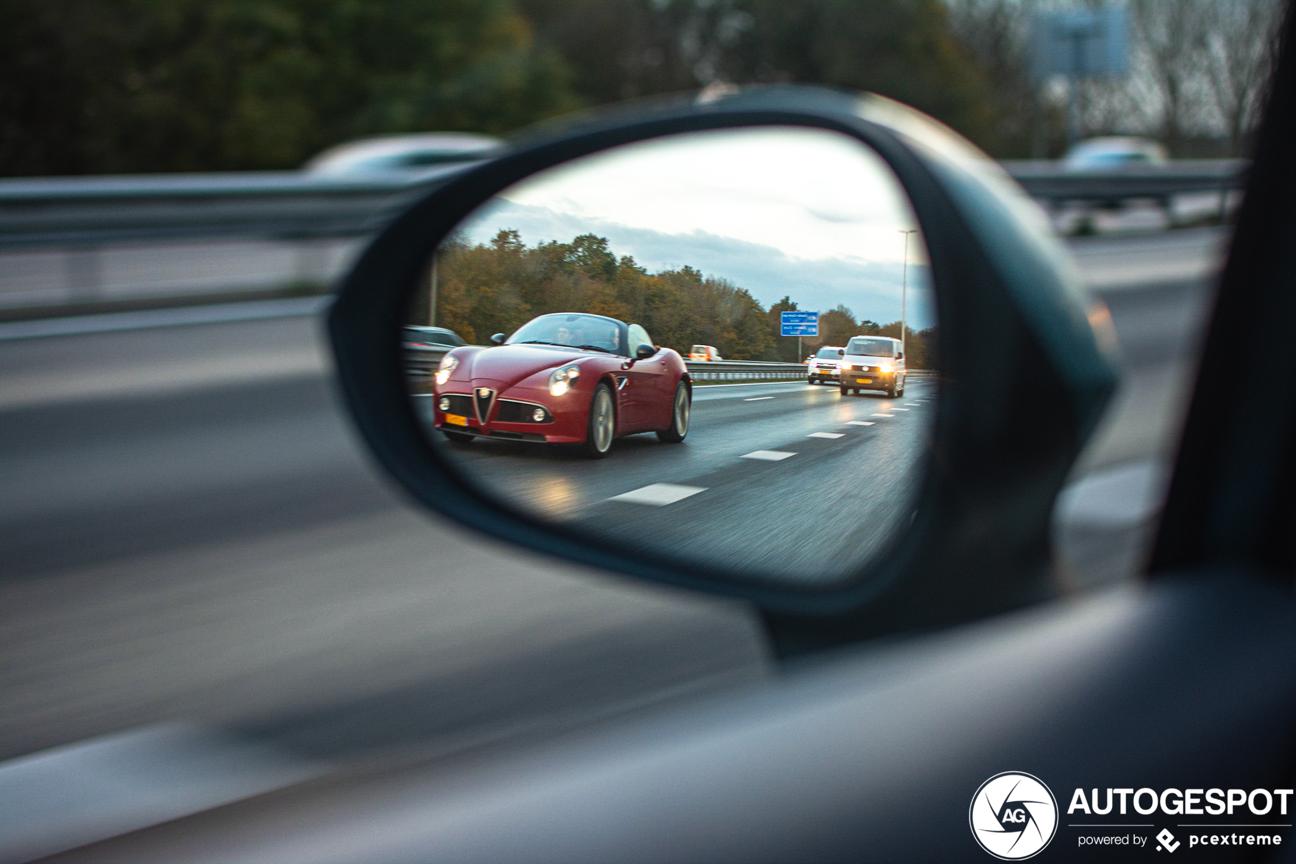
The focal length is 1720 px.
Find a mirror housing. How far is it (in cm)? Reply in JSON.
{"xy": [970, 430], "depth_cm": 52.7}
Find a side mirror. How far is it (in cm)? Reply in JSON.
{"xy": [757, 398], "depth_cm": 51.4}
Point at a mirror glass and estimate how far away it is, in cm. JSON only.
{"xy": [691, 349], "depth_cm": 50.6}
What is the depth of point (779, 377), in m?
0.508
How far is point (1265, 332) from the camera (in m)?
0.626
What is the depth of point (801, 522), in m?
0.535
